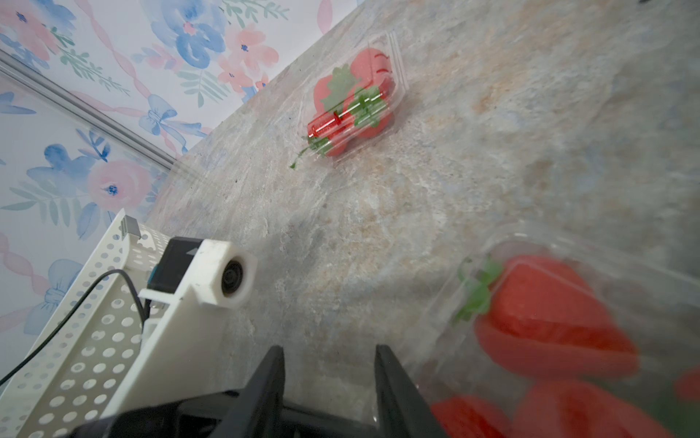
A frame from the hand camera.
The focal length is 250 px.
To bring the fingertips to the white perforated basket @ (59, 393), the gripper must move 23.2 cm left, 12.6 cm down and 5.8 cm forward.
